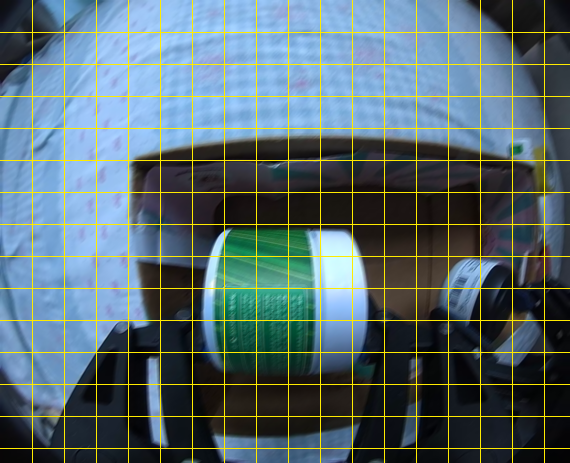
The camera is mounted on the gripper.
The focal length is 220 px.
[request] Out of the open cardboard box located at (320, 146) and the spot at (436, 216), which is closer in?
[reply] Should be the open cardboard box located at (320, 146).
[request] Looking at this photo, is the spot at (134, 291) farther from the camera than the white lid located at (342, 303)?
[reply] Yep.
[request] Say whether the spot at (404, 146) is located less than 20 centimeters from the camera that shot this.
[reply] Yep.
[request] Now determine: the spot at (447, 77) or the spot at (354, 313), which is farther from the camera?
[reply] The spot at (447, 77) is more distant.
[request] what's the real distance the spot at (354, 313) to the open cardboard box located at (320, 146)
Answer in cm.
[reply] approx 6.6 centimeters
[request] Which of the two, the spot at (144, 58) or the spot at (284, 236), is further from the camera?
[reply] I think the spot at (144, 58).
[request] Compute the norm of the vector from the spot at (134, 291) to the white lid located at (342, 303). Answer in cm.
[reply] Somewhere around 19.4 centimeters.
